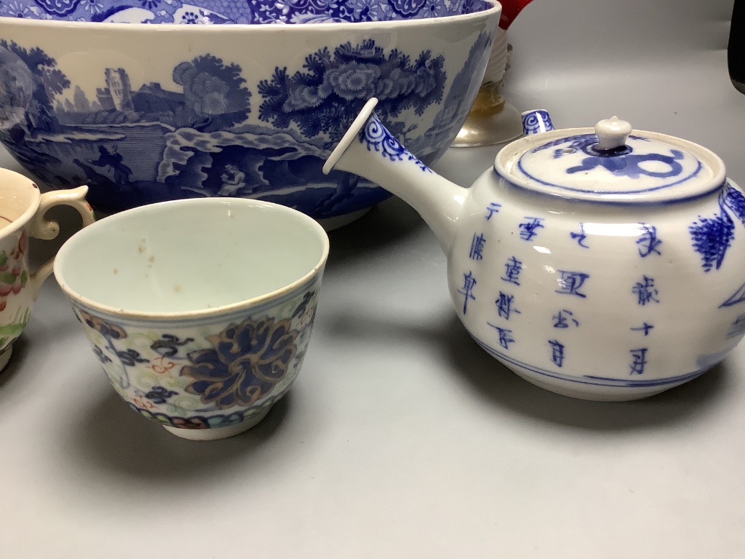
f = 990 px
Input: What depth would a depth sensor at the camera report for the teapot lid at x=611, y=165?
Output: It's 0.324 metres away.
Input: What depth would a depth sensor at the camera report for the teacup foot ring at x=219, y=430?
Output: It's 0.330 metres away.
Input: What depth would a depth sensor at the camera report for the spot at x=266, y=80?
Output: It's 0.361 metres away.
